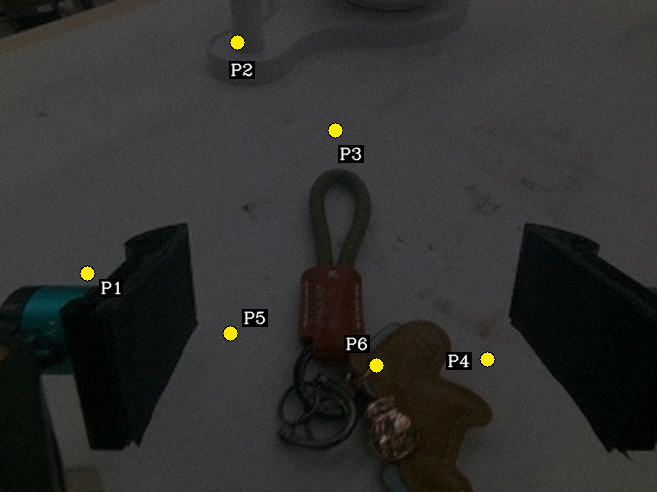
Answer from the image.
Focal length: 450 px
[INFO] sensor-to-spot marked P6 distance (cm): 15.0
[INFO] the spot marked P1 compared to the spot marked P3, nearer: spot marked P1
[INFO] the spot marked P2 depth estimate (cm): 29.0
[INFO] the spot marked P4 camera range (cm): 16.8
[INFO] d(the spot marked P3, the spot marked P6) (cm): 15.4
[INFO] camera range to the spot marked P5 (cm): 17.1
